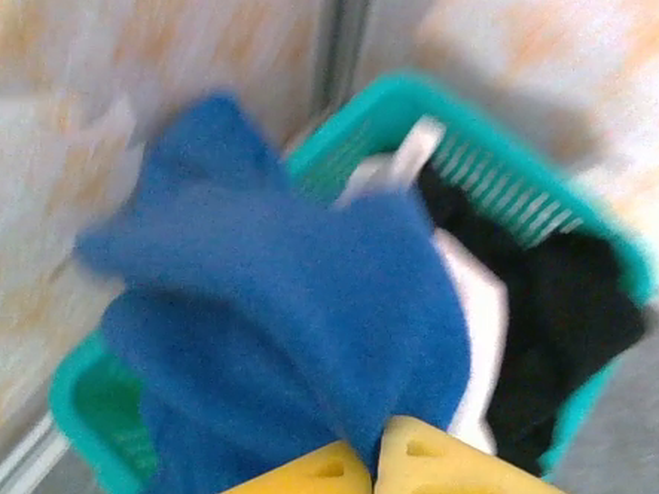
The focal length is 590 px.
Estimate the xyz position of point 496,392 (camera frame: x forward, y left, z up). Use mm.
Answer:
(355, -103, -89)

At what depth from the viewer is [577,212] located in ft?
1.405

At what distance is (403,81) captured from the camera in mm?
461

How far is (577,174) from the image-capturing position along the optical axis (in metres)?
0.500

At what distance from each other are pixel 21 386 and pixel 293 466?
432 mm

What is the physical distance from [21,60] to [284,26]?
236 mm

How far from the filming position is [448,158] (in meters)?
0.483

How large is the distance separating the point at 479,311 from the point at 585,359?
10.6 centimetres

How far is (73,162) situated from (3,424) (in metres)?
0.234

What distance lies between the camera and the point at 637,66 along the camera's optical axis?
39.4 cm

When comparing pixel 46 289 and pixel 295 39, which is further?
pixel 295 39

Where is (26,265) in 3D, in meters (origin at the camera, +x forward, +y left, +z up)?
(0.360, 0.180, -0.011)

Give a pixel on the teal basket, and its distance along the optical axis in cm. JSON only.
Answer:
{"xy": [531, 197], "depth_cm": 45.0}

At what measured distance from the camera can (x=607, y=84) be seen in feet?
1.377

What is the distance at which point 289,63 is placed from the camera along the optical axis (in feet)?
1.666

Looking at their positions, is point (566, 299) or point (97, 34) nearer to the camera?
point (97, 34)

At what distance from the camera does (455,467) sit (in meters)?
0.075

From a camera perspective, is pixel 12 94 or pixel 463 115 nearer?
pixel 12 94

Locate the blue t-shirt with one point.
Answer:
(286, 280)
